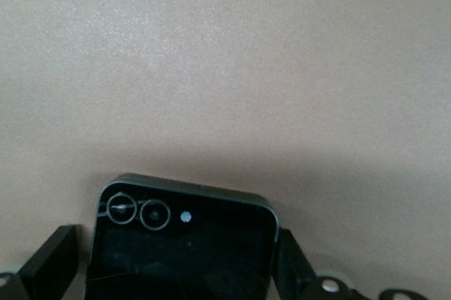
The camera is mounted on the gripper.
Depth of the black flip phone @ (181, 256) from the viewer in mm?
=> About 130 mm.
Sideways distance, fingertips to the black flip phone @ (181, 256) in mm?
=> 3 mm right.
